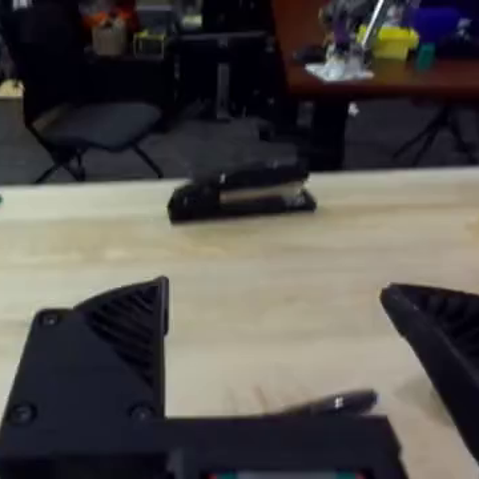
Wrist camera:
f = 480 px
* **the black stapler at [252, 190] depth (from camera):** 22.8 in.
